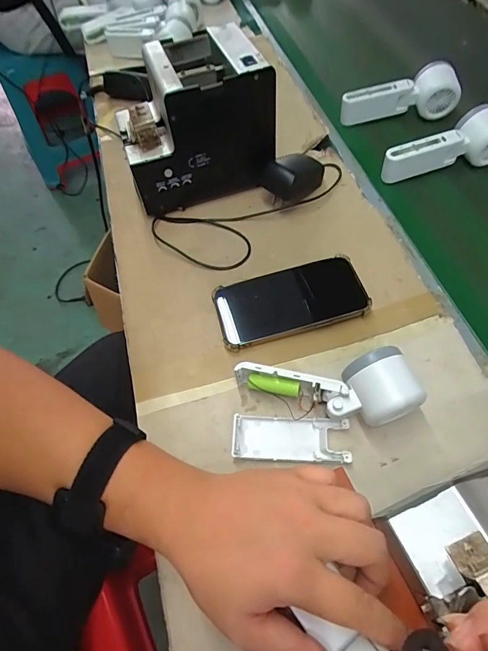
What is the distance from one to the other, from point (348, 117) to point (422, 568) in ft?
1.985

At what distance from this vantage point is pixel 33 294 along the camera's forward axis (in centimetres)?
156.8

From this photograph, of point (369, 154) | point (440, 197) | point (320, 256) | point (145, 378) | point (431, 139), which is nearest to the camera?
point (145, 378)

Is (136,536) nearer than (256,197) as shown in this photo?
Yes

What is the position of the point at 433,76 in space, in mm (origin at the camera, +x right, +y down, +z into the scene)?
(287, -377, 578)

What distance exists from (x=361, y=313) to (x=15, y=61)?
2.224m

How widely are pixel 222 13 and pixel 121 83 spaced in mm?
375

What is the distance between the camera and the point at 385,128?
633 millimetres

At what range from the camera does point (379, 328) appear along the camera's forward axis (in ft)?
1.337

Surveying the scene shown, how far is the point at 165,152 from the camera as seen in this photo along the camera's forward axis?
0.455 m

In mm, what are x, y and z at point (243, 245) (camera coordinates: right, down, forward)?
(0, -100, 480)

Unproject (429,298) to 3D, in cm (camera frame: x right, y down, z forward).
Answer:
(20.2, -2.9, 41.7)

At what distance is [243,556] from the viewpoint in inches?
9.09

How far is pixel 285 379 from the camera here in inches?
13.84

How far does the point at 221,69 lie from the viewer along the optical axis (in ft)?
1.499

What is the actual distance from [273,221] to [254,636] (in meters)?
0.420

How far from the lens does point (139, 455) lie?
26.9cm

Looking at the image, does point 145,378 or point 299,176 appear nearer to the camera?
point 145,378

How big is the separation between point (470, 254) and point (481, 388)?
35.3cm

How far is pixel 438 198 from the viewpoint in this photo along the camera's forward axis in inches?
22.40

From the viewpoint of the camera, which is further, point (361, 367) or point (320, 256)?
point (320, 256)

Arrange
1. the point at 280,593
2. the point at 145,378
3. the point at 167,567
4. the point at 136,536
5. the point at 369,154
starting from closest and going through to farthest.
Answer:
the point at 280,593 < the point at 136,536 < the point at 167,567 < the point at 145,378 < the point at 369,154

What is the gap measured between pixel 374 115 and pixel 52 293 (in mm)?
1354
